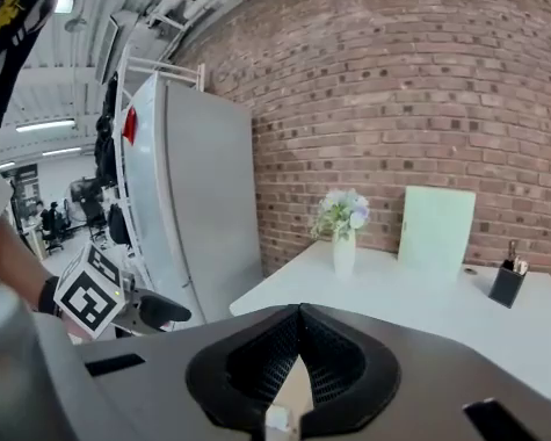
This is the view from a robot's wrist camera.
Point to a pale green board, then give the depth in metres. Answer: (437, 229), 0.458 m
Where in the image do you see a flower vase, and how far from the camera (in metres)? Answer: (342, 244), 0.558 m
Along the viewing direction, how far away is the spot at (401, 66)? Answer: Close to 0.469 m.
